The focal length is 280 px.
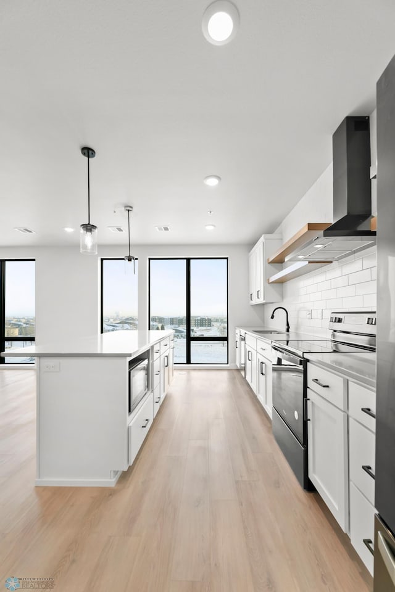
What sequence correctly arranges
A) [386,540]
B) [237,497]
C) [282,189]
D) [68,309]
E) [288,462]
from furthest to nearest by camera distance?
1. [68,309]
2. [282,189]
3. [288,462]
4. [237,497]
5. [386,540]

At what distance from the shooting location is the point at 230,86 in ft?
5.61

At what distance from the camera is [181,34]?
138cm

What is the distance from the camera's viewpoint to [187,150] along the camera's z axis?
244 centimetres

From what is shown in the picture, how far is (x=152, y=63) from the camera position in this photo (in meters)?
1.54

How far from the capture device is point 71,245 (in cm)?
595

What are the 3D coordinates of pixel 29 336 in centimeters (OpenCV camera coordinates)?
(-358, 86, 605)

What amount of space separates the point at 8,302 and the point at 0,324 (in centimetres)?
49

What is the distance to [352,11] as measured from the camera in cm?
126

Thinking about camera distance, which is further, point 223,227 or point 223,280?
point 223,280

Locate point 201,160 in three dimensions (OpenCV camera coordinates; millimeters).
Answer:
(37, -1246, 2602)

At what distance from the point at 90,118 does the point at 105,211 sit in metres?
2.02

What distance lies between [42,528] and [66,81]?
2526 millimetres

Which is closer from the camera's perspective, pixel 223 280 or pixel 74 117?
pixel 74 117

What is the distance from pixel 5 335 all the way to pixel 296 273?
6.02 meters

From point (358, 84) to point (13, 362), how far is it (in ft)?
22.9

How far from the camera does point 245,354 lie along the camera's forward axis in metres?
4.49

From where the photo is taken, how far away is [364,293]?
2.23 m

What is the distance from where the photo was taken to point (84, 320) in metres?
5.93

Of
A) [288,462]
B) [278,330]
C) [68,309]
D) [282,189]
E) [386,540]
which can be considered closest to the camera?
[386,540]

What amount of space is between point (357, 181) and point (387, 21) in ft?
2.87

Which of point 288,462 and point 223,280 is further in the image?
point 223,280

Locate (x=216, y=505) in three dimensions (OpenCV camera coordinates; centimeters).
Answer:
(12, 128, 173)
